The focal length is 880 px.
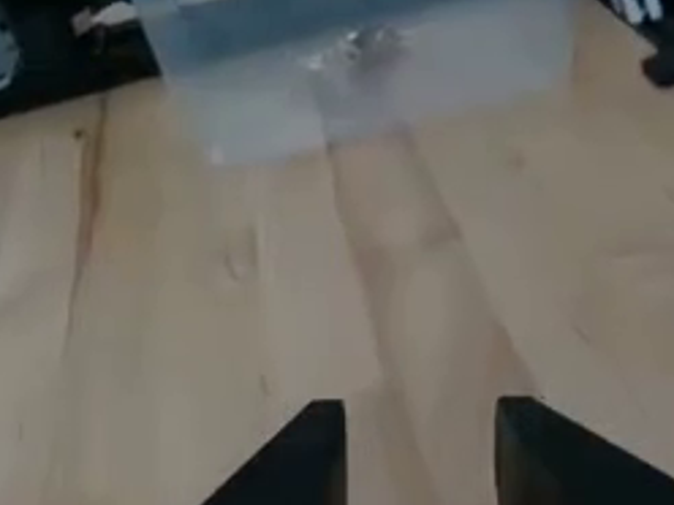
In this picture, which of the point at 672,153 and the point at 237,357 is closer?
the point at 237,357

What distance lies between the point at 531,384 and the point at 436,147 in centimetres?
18.1

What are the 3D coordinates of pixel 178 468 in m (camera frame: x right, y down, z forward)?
(-0.058, 0.079, 0.318)

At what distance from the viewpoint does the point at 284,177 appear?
472mm

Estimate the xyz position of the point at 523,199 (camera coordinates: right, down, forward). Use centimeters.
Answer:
(8.6, -2.4, 41.0)

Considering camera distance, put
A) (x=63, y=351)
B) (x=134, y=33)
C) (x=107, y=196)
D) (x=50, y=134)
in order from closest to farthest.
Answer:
(x=63, y=351) → (x=107, y=196) → (x=50, y=134) → (x=134, y=33)

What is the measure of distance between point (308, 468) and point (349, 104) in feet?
1.34

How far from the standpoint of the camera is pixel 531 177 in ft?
1.39

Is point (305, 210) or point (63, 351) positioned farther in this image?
point (305, 210)

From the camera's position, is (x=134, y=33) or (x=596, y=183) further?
(x=134, y=33)

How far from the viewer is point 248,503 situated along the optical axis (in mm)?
76

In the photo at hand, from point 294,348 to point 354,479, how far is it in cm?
7.5

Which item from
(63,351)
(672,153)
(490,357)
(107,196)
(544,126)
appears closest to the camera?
(490,357)

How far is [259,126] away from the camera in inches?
18.93

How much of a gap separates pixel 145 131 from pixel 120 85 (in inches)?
3.29

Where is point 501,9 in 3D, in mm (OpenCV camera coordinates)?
(84, -125, 458)

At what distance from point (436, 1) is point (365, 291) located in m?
0.17

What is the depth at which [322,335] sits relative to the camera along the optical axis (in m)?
0.36

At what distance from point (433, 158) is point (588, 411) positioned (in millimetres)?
190

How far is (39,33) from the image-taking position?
61.1 cm

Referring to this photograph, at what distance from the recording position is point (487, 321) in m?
0.35

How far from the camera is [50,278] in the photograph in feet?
1.44

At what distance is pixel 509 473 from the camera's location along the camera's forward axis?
0.315ft
